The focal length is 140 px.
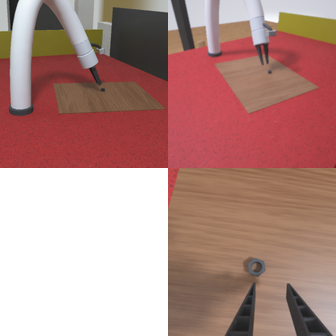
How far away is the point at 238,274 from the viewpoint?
17.6 cm

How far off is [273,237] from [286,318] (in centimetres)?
9.9

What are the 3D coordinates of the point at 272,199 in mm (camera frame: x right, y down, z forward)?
(28, -72, 197)

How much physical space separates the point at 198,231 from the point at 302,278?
0.144 m

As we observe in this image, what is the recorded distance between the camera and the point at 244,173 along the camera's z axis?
20.7 cm

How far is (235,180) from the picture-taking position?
20.5cm

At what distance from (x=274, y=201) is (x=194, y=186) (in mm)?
111

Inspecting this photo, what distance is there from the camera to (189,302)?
0.171 m

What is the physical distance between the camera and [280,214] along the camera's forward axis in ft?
0.630

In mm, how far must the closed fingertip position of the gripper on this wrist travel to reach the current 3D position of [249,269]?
44

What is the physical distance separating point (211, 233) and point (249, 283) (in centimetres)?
8.0

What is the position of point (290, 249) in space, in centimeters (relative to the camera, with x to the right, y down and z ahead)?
(4.9, -0.3, 18.1)

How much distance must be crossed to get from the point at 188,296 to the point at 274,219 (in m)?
0.142

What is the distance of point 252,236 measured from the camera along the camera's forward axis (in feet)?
0.611

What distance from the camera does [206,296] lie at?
0.564 ft

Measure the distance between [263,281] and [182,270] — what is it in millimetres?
98

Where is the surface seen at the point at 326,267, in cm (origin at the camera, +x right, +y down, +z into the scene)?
(9.4, 1.9, 17.5)

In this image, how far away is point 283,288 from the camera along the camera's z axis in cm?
17.1

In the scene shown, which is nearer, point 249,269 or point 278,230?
point 249,269

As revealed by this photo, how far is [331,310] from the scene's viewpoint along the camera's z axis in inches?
6.47

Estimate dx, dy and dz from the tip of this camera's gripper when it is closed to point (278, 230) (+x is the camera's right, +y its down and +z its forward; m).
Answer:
(0.018, -0.064, 0.056)
